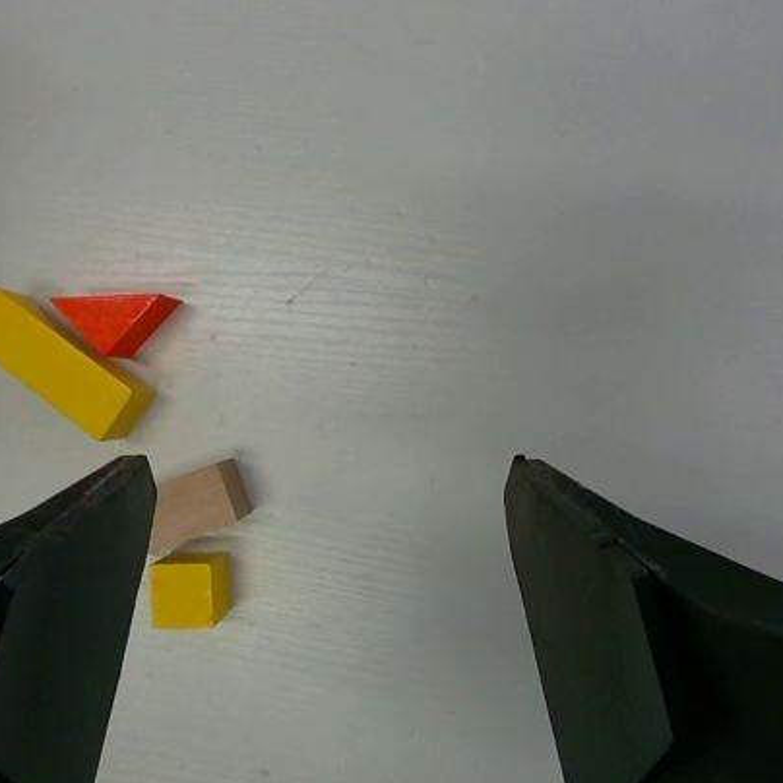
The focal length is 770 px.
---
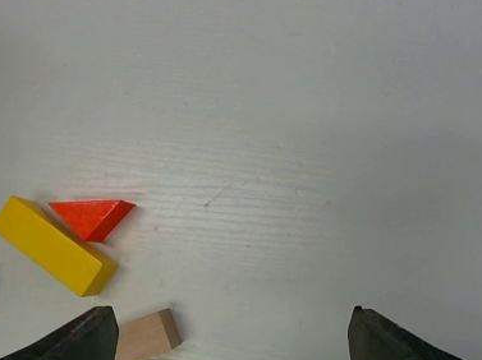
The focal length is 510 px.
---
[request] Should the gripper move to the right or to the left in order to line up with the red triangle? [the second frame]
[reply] left
